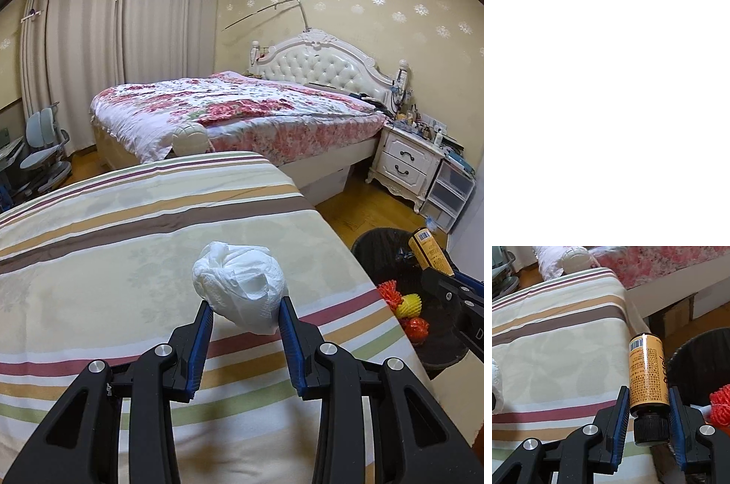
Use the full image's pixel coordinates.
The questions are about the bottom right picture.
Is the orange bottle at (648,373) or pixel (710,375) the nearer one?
The orange bottle at (648,373)

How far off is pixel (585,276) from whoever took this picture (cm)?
About 37.1cm

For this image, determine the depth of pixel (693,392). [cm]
About 31.3cm

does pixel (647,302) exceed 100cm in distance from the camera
Nope

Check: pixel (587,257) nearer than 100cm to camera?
Yep

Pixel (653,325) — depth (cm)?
About 98.8cm

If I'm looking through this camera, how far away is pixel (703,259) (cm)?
About 76.1cm

